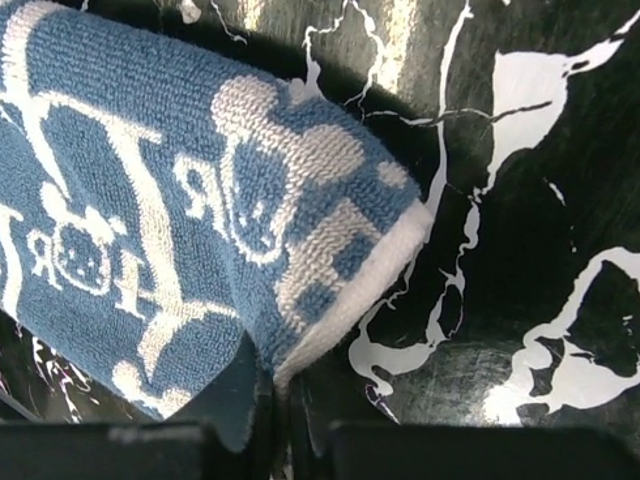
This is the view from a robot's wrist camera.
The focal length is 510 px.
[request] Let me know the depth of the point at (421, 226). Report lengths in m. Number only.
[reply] 0.102
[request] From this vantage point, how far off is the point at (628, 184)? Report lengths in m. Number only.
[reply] 0.093
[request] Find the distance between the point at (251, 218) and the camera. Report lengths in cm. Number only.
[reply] 10.7
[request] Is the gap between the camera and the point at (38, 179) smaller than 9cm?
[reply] no
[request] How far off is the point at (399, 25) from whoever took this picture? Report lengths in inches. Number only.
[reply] 4.0
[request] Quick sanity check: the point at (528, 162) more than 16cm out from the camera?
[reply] no
